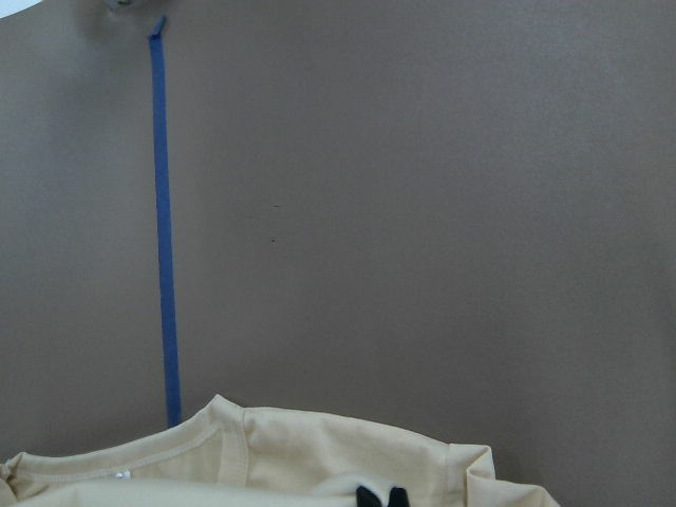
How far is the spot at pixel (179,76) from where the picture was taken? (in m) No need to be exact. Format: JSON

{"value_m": 0.33}

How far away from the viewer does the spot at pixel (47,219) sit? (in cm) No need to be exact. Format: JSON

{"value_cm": 35}

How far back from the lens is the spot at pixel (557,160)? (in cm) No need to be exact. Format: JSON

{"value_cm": 26}

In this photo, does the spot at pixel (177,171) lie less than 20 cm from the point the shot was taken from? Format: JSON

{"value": false}

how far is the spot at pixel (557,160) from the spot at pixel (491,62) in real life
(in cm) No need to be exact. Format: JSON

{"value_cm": 7}

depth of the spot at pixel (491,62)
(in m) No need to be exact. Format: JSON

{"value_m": 0.28}

